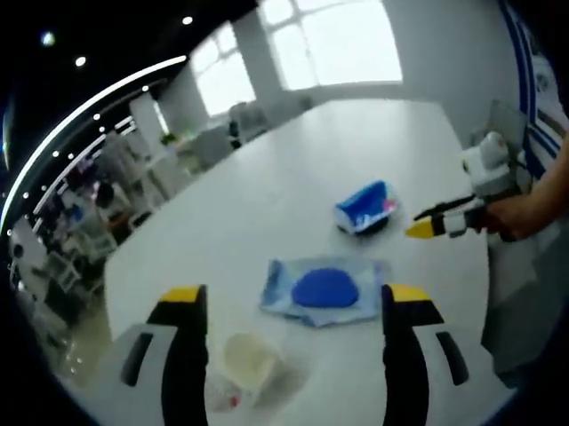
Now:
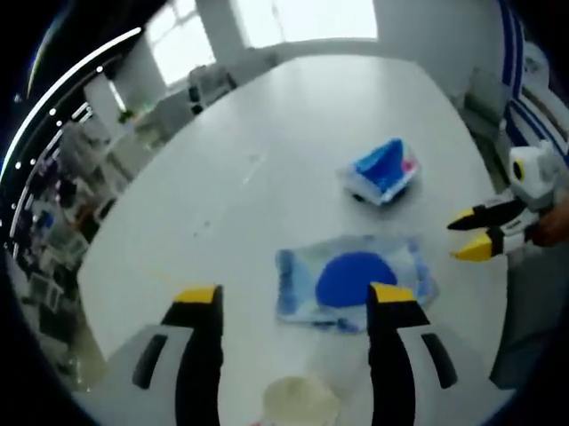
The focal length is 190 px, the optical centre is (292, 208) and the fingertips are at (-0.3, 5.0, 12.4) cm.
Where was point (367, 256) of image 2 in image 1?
[338, 273]
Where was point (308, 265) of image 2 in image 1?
[291, 273]
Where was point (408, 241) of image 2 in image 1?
[374, 265]
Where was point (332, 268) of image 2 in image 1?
[308, 278]
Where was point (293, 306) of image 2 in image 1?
[273, 300]
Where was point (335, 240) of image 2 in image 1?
[315, 258]
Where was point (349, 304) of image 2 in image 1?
[314, 306]
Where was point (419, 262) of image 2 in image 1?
[378, 281]
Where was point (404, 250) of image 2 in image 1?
[370, 271]
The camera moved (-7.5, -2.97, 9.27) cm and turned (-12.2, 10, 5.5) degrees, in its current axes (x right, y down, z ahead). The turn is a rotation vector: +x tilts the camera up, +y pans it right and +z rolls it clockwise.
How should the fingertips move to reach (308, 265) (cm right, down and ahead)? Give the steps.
In image 1: (291, 273)
Lens distortion: small
Without the rotation = (291, 273) rotated by (12.2, -10, -5.5) degrees = (262, 232)
Disparity in x = 262 - 308 = -46 px
Pixels from centre = 262 - 292 = -30 px
Depth = (focal length · move right - pixels from centre · move ahead) / disparity = (190 · (-7.5) - (-30) · 9.27) / (-46) = (-1425 - (-278.1)) / (-46) = -1146.9 / (-46) = 24.9 cm
Right of the camera ≈ 2.3 cm
Down from the camera ≈ 7.7 cm
From the fingertips = (right, down, depth) - fingertips = (2.3, 7.7, 24.9) - (-0.3, 5.0, 12.4) = (2.6, 2.7, 12.5) cm
Between the fingers? no
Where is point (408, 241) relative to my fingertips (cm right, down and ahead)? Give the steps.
In image 1: (374, 265)
Lens distortion: too large to triangulate
Depth by eye ≈ 23.4 cm
Right of the camera ≈ 16.9 cm
Down from the camera ≈ 4.8 cm
From the fingertips = (right, down, depth) - fingertips = (16.9, 4.8, 23.4) - (-0.3, 5.0, 12.4) = (17.2, -0.2, 11.0) cm
Between the fingers? no
